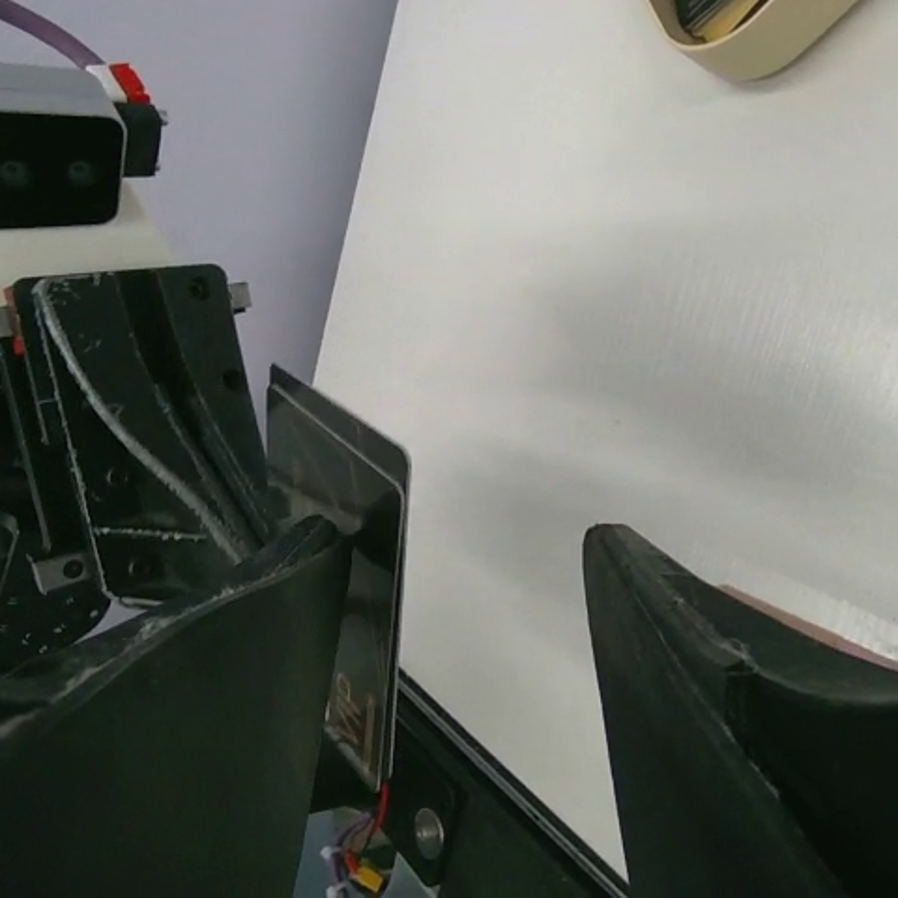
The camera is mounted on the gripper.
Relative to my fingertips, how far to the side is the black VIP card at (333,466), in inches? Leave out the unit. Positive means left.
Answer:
1.1
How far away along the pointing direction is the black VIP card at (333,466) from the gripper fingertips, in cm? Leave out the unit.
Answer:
1.4
